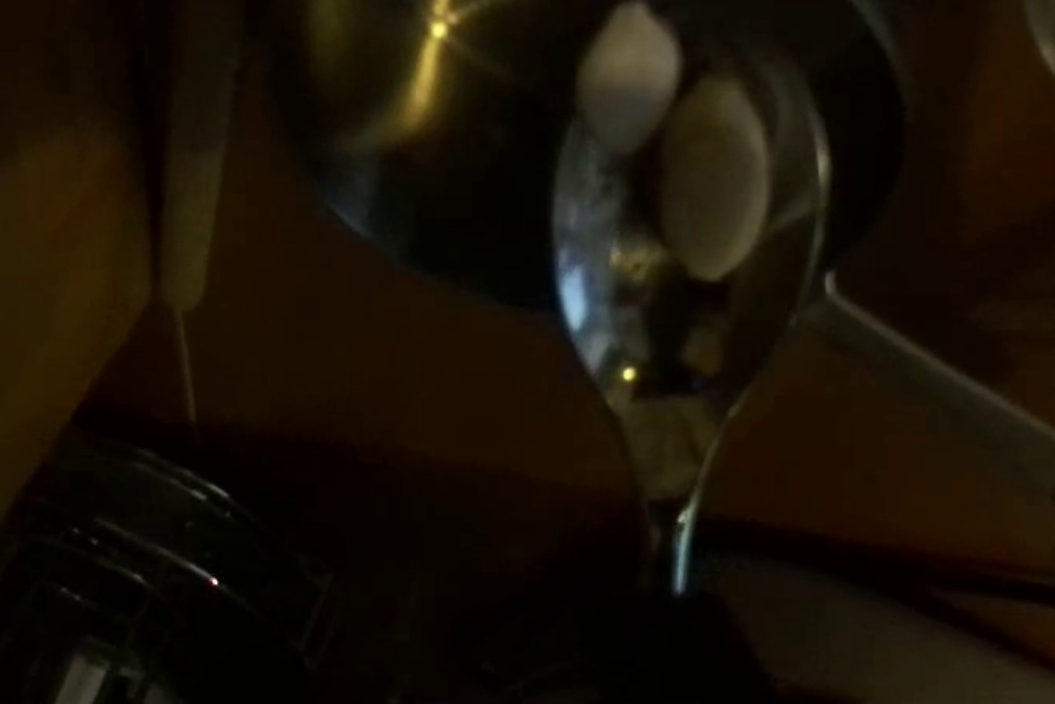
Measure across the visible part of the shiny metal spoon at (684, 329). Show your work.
Actual size: about 2.8 cm
Edge pixels: (566, 329), (786, 329)
Size in pixels = 786 - 566 = 220 px
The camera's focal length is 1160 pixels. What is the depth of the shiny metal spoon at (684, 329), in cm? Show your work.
Depth = focal length * actual size / size in pixels = 1160 * 2.8 / 220 = 14.8 cm
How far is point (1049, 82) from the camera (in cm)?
17.2
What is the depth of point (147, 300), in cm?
30.3
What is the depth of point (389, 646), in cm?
52.3
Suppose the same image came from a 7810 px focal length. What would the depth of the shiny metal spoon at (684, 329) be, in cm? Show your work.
Depth = focal length * actual size / size in pixels = 7810 * 2.8 / 220 = 99.4 cm
